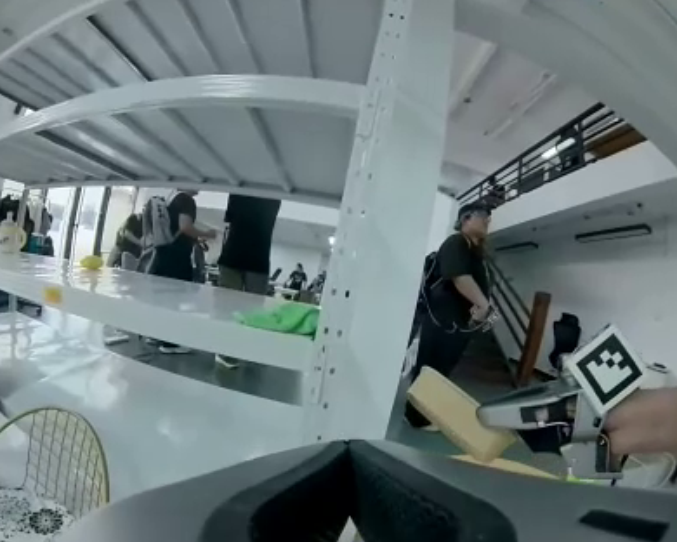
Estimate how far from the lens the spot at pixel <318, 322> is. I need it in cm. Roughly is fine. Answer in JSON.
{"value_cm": 39}
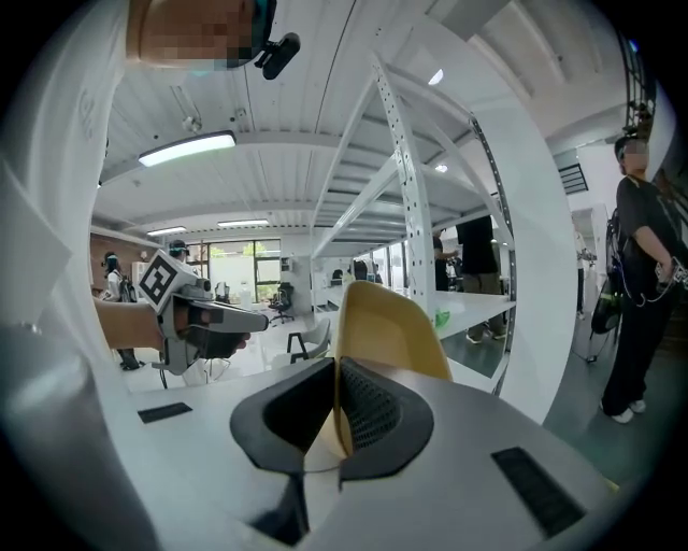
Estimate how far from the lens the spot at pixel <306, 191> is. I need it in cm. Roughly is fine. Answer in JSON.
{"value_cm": 301}
